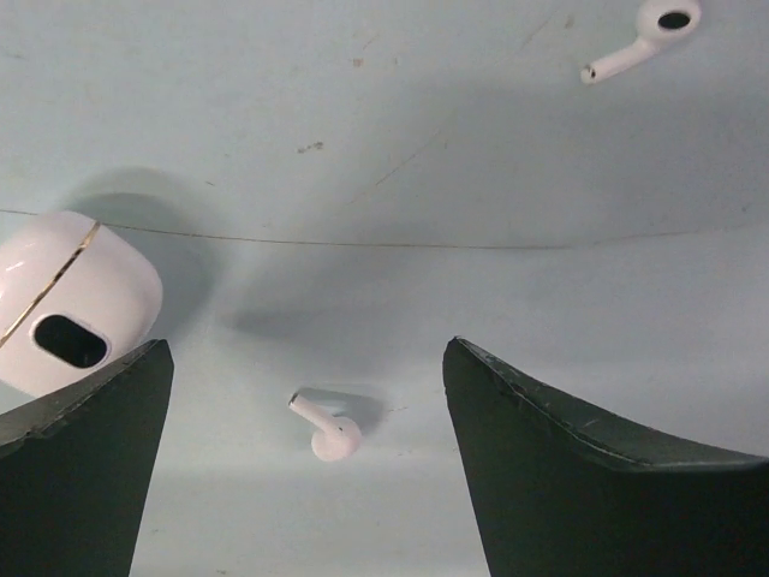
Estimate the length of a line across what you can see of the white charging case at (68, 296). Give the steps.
Physical span ~ 4.9 cm
Edges: (1, 380), (117, 235)
Span in pixels = sqrt((117 - 1)**2 + (380 - 235)**2) = 186 px
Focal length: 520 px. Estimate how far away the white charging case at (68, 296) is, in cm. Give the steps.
Depth = focal length * physical span / span in pixels = 520 * 4.9 / 186 = 13.7 cm
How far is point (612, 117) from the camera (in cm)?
16.4
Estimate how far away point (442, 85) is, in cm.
15.0
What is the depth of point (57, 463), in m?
0.082
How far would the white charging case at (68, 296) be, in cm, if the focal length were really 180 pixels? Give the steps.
Depth = focal length * physical span / span in pixels = 180 * 4.9 / 186 = 4.7 cm
